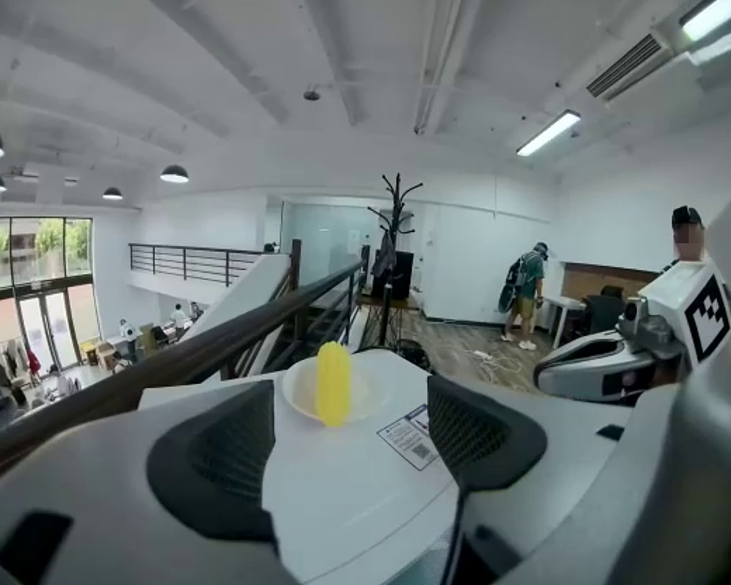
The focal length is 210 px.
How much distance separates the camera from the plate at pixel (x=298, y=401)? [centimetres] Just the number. 25
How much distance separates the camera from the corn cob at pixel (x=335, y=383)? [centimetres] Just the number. 25
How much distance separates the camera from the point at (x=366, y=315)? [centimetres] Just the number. 336
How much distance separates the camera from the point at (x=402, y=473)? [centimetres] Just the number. 17
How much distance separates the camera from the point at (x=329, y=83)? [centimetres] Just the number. 218
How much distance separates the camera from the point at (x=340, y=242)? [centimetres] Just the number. 530
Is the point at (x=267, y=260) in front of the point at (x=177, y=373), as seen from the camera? No
